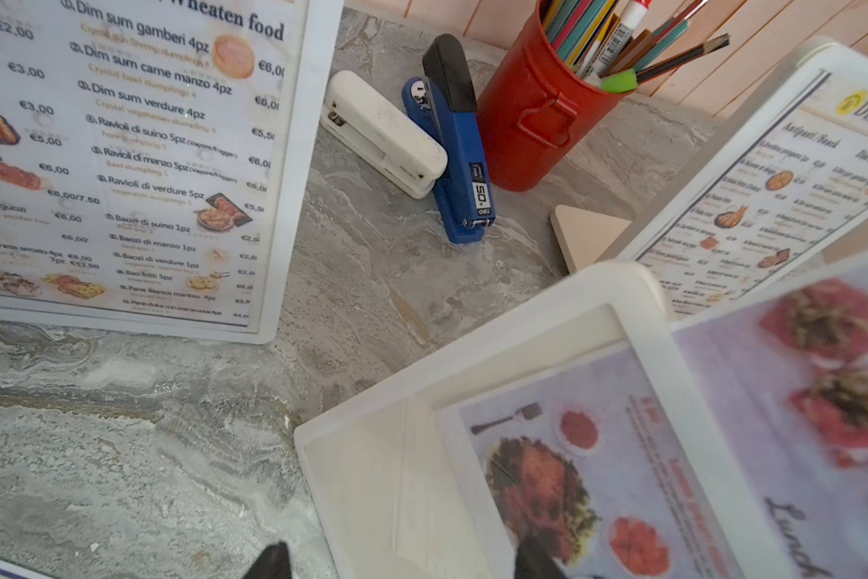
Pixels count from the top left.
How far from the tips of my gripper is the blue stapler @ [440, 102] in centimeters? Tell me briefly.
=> Estimated at 32.3 cm.
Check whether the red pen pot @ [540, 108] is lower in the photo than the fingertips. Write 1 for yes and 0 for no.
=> 0.
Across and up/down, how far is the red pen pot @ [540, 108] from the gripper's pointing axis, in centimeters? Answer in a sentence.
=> The sideways and vertical offset from the gripper's axis to the red pen pot @ [540, 108] is 10.0 cm to the right and 6.8 cm up.
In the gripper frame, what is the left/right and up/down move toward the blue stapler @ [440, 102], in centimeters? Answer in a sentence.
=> The alignment correction needed for the blue stapler @ [440, 102] in the gripper's frame is 3.1 cm to the right and 6.9 cm up.
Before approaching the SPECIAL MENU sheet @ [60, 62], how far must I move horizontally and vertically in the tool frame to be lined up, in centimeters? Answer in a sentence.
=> It's 11.1 cm to the left and 9.1 cm up in the gripper's frame.
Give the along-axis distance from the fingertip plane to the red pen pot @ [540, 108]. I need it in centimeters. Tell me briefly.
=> 28.0 cm in the pointing direction.
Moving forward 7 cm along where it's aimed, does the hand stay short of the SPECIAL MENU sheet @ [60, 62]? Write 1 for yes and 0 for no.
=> 1
